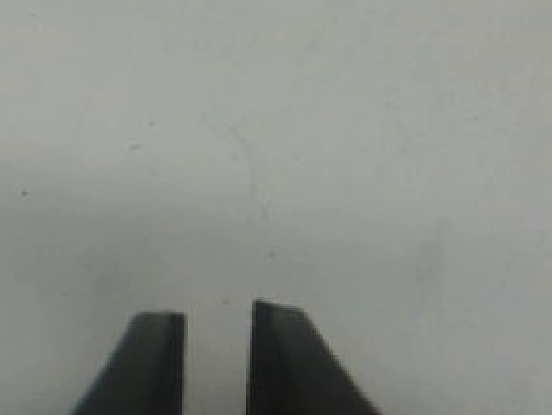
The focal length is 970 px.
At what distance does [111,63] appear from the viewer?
0.803 ft

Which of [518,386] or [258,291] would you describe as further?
[518,386]

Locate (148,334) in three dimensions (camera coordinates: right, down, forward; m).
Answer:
(-0.014, 0.014, 0.109)

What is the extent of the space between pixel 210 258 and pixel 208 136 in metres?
0.034

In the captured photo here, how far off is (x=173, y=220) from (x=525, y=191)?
0.104 metres

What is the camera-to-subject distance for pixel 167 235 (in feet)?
0.855

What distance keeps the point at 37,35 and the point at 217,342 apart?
98mm

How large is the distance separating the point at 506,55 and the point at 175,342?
0.629 feet

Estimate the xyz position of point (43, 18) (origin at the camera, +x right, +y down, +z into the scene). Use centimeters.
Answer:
(-5.8, -4.7, 23.7)

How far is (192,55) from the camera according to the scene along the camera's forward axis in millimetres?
250

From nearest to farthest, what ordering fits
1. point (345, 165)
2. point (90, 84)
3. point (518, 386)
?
point (90, 84), point (345, 165), point (518, 386)

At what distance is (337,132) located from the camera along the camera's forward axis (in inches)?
10.49

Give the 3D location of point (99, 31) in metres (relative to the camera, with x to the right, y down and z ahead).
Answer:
(-0.045, -0.045, 0.242)

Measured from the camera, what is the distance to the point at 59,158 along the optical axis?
0.247 meters

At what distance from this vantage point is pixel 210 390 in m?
0.275

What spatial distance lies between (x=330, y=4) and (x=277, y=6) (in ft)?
0.048

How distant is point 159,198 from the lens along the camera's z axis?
257mm

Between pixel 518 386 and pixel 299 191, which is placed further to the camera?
pixel 518 386

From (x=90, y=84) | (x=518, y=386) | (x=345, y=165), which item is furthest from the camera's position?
(x=518, y=386)

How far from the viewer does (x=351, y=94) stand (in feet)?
0.868

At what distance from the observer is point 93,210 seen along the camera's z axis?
25.3 cm

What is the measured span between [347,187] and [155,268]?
0.189 ft
